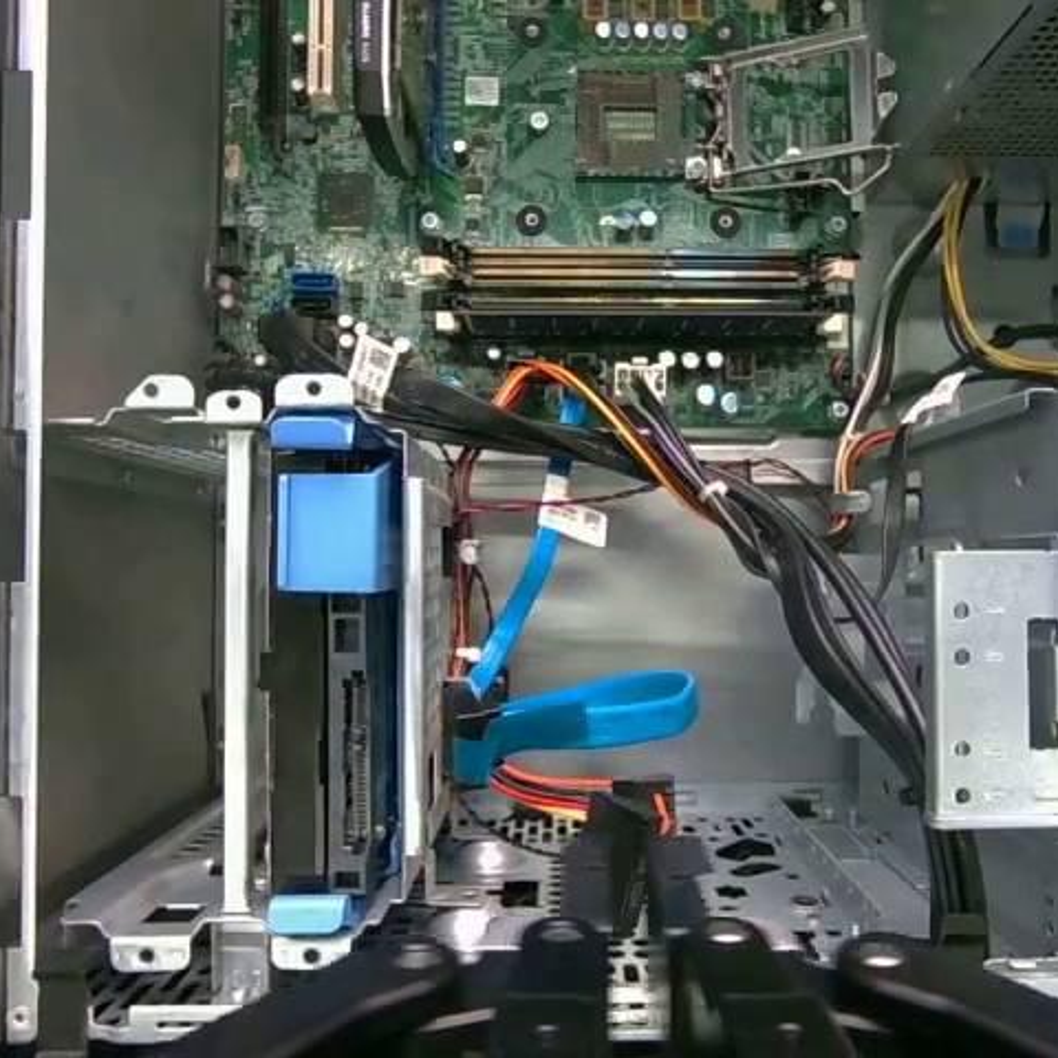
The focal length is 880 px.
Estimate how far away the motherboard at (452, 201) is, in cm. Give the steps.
Actual size ≈ 24.3 cm
Edges: (224, 192), (854, 217)
Size in the image = √((854 − 224)² + (217 − 192)²) = 630 px
Distance from the camera = focal length × actual size / size in the image = 880 × 24.3 / 630 = 33.9 cm
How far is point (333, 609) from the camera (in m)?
0.197
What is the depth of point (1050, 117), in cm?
28.3
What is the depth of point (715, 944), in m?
0.113
